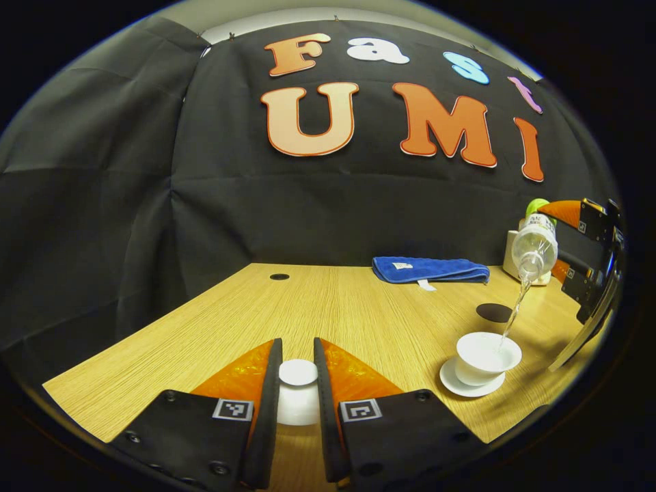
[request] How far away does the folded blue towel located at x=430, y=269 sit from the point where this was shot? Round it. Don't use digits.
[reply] twenty-four inches
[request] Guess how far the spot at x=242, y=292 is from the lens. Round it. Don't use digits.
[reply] nineteen inches
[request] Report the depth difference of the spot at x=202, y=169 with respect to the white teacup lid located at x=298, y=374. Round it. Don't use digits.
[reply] twenty inches
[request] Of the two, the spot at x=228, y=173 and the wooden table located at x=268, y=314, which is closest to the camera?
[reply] the wooden table located at x=268, y=314
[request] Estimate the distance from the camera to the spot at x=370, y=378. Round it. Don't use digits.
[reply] four inches
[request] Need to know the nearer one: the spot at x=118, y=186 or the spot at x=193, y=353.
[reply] the spot at x=193, y=353
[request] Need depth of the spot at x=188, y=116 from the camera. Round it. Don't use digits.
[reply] twenty-one inches
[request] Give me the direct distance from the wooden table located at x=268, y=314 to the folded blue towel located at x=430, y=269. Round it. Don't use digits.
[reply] nineteen inches
